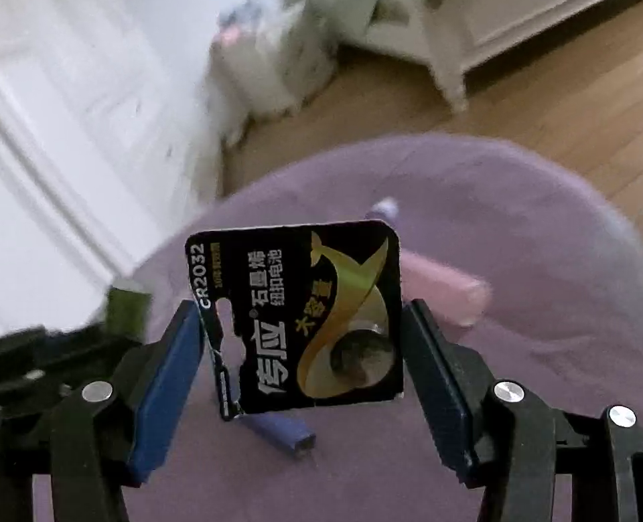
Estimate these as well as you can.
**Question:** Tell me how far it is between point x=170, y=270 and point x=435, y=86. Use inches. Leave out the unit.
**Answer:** 69.3

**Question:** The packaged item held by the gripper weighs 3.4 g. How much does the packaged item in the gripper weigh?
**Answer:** 3.4 g

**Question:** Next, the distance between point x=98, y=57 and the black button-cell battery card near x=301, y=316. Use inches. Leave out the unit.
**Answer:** 64.0

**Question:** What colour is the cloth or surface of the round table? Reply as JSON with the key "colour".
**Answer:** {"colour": "purple"}

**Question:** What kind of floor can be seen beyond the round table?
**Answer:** The floor looks like brown wood.

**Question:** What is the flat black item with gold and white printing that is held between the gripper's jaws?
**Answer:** A button-cell battery package

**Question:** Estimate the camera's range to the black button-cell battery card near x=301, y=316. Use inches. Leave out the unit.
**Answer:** 4.5

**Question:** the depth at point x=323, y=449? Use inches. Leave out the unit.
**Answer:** 8.8

